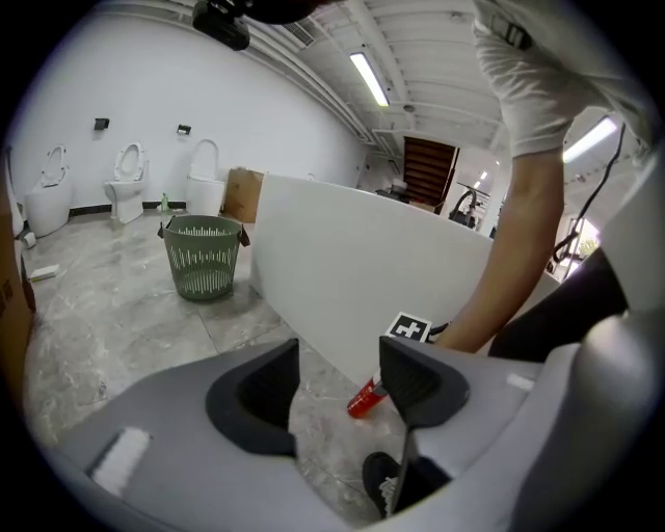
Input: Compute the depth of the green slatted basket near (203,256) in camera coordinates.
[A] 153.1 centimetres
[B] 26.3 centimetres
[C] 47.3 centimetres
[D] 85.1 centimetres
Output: [C]
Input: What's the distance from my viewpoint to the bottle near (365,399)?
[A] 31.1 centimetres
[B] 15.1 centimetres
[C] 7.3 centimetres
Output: [A]
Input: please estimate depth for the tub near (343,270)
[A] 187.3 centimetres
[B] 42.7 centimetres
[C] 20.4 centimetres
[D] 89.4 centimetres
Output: [B]
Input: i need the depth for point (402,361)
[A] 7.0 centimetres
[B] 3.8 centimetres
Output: [A]
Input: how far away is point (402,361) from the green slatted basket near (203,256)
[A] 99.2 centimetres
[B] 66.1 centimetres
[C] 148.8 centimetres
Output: [B]
